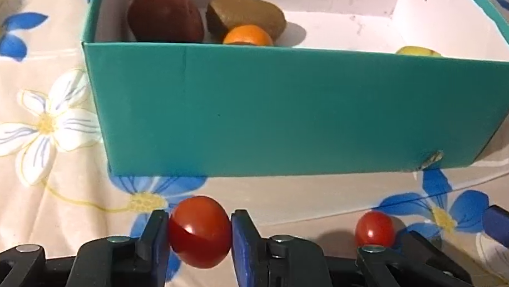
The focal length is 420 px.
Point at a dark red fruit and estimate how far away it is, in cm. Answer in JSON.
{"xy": [166, 13], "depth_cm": 30.7}
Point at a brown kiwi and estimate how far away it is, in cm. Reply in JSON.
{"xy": [246, 13], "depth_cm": 34.4}
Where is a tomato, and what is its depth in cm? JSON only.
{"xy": [199, 238], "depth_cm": 13.0}
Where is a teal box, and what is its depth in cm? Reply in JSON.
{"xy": [307, 108], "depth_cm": 22.4}
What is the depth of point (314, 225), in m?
0.250
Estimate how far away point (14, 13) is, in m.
0.403
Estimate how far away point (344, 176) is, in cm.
27.6
